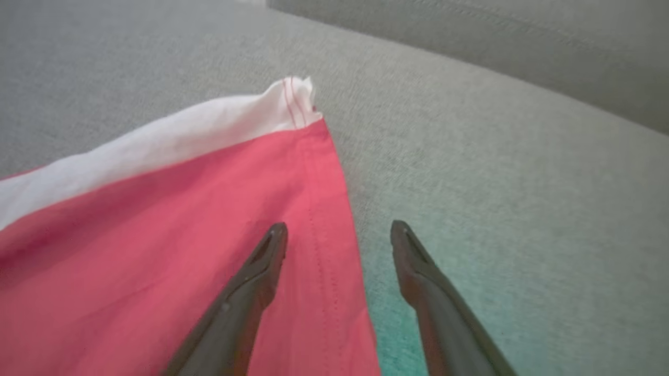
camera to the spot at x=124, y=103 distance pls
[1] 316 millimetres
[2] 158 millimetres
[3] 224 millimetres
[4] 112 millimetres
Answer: [2]
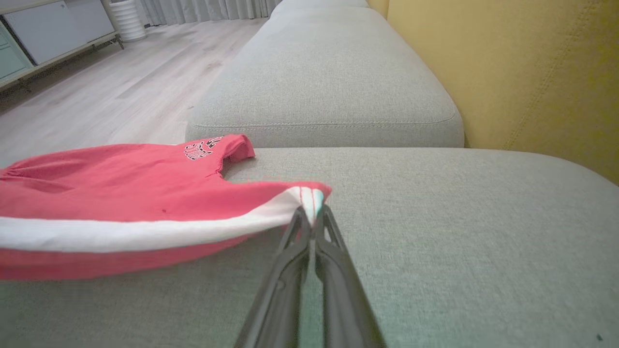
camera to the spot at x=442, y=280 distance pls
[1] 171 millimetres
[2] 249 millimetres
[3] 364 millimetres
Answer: [1]
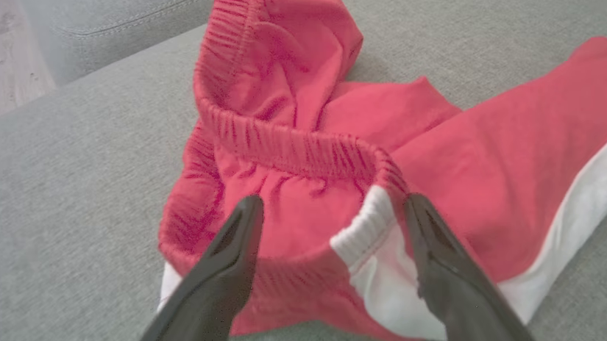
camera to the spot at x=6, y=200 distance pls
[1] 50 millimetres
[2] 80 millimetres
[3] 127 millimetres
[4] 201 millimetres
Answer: [4]
